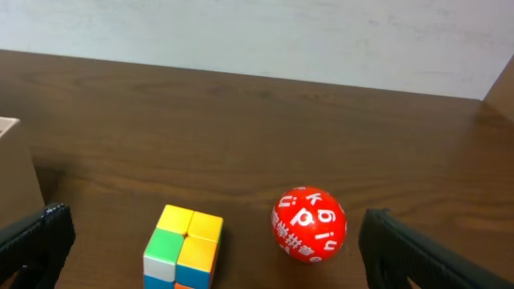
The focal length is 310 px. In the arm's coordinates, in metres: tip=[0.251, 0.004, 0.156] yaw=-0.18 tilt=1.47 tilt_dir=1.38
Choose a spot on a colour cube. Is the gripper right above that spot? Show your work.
Colour cube: pixel (182, 250)
Spot straight below the gripper: below the picture
Error right in the picture ≈ -0.016 m
Error up in the picture ≈ 0.074 m
Picture right, in the arm's axes = (cos(yaw), sin(yaw)) = (cos(-0.18), sin(-0.18)) = (0.984, -0.179)
Picture up, in the arm's axes = (-sin(yaw), cos(yaw)) = (0.179, 0.984)
Move = error right × picture right + error up × picture up = -0.016 × (0.984, -0.179) + 0.074 × (0.179, 0.984) = (-0.002, 0.076) m
Goal = tip + move = (0.251, 0.004) + (-0.002, 0.076) = (0.249, 0.080) m
Length of the move = √((-0.002)² + 0.076²) = 0.076 m
Lined up (within 0.02 m)? 0.076 ≥ 0.02, so no
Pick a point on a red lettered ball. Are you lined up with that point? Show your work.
Red lettered ball: pixel (309, 224)
Spot straight below the gripper: below the picture
Error right in the picture ≈ 0.083 m
Error up in the picture ≈ 0.102 m
Picture right, in the arm's axes = (cos(yaw), sin(yaw)) = (cos(-0.18), sin(-0.18)) = (0.984, -0.179)
Picture up, in the arm's axes = (-sin(yaw), cos(yaw)) = (0.179, 0.984)
Move = error right × picture right + error up × picture up = 0.083 × (0.984, -0.179) + 0.102 × (0.179, 0.984) = (0.100, 0.086) m
Goal = tip + move = (0.251, 0.004) + (0.100, 0.086) = (0.351, 0.090) m
Length of the move = √(0.100² + 0.086²) = 0.132 m
Lined up (within 0.02 m)? 0.132 ≥ 0.02, so no
